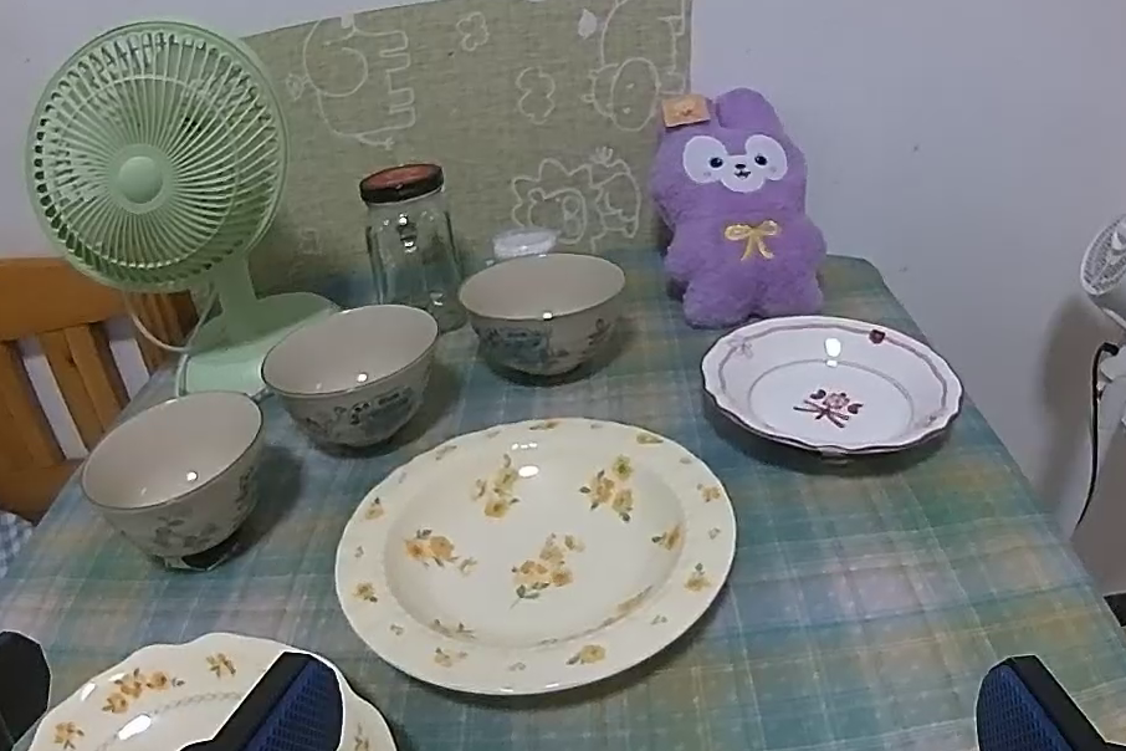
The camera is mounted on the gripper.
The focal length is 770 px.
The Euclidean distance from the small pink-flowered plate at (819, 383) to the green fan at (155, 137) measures 20.0 inches.
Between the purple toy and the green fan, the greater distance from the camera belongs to the purple toy.
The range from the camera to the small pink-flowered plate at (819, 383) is 21.3 inches.
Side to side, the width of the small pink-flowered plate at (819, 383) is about 6.8 inches.
